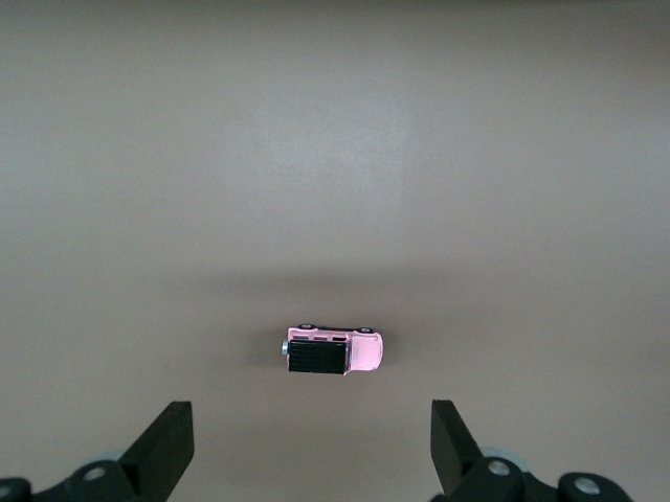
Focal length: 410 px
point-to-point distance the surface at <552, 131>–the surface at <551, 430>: 41.6 cm.
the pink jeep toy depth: 49.9 cm.
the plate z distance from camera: Not in the image.
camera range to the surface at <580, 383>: 56.7 cm.
